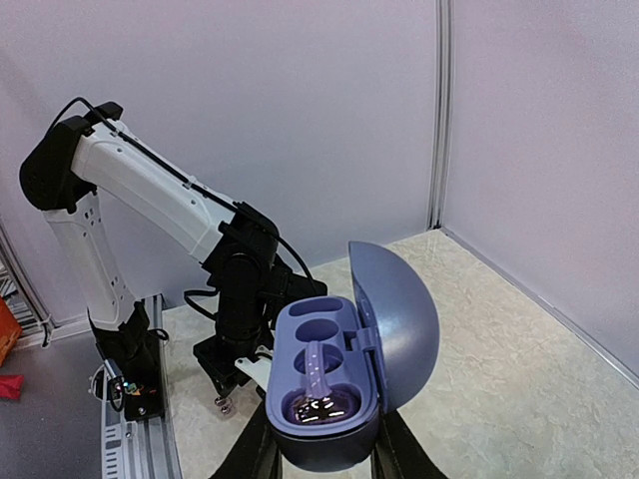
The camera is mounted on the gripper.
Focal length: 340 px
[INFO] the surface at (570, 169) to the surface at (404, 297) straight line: 61 cm
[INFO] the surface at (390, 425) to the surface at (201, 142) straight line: 61 cm
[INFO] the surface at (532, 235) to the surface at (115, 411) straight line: 85 cm
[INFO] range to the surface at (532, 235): 62 cm
